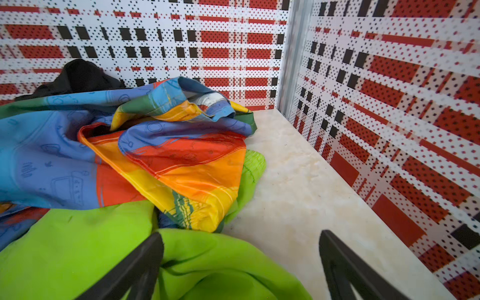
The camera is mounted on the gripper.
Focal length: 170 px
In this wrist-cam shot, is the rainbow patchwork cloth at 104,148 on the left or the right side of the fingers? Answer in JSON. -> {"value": "left"}
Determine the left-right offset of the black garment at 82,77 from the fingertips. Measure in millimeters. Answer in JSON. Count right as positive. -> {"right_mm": -279}
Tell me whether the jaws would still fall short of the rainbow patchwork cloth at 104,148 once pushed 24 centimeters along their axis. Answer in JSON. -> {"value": false}
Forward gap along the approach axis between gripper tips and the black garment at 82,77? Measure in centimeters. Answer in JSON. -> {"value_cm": 25.7}
